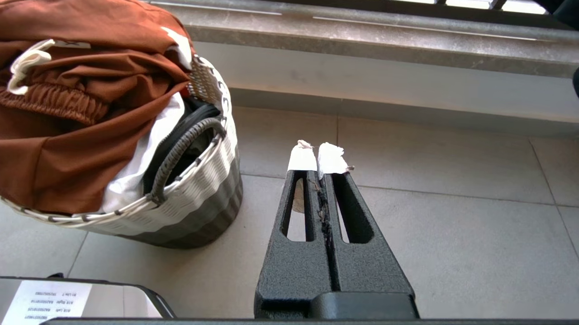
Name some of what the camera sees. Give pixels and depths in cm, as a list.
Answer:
- paper label [45, 301]: 41.7 cm

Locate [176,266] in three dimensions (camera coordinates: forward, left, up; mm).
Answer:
(698, 277, -243)

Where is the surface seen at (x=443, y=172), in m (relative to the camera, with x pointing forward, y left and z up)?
(0.808, -0.421, -0.019)

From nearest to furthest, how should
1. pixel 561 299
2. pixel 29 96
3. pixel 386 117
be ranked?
pixel 29 96
pixel 561 299
pixel 386 117

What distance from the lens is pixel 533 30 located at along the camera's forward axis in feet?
2.444

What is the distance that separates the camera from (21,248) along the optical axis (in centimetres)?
67.5

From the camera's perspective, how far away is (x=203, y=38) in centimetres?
72.3

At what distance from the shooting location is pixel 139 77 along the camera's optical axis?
408 mm

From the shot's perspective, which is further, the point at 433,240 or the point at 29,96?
the point at 433,240

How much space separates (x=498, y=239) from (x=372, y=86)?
50.1cm

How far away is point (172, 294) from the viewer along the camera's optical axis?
2.200ft

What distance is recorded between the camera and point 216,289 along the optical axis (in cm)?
68.2

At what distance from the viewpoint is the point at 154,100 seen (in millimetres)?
424

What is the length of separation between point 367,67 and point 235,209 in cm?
49.5

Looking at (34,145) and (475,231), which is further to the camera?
(475,231)

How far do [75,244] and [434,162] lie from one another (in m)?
0.943

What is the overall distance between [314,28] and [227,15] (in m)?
0.212

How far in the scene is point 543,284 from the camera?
0.665 m
